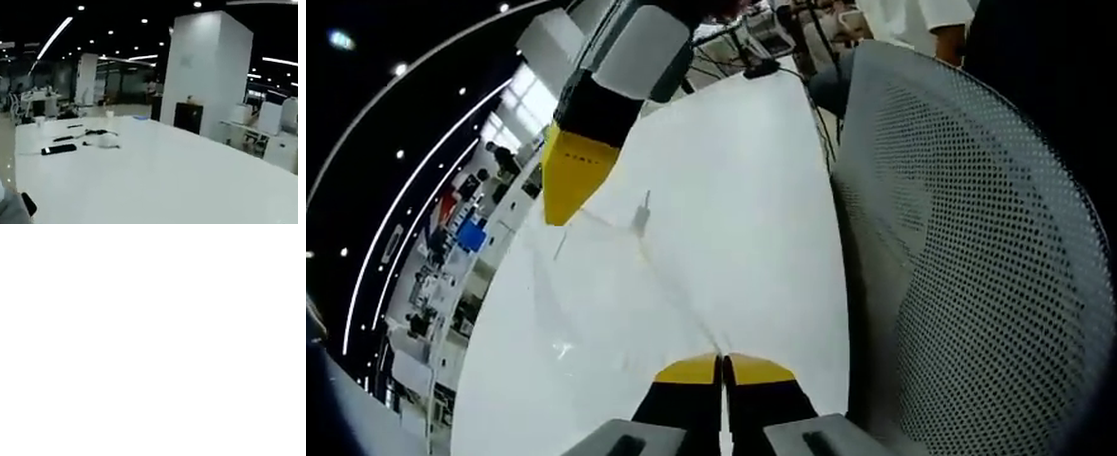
Compared with the long white table located at <235, 205>, the white pillar located at <209, 72> is farther from the lens by 2.20 m.
Point <205, 133> lies at roughly 2.75 m from the camera.
In the real scene, point <180, 143> and the white pillar located at <209, 72> are separated by 1.85 m, point to point.
Measured from the camera, point <110, 119> is 1.65 m away.
Comparing point <142, 172> and point <180, 143>, the more distant object is point <180, 143>.
The camera is separated from point <252, 118> by 2.50 m.
From the viewpoint of this photo, point <82, 51> is 5.89 m away.
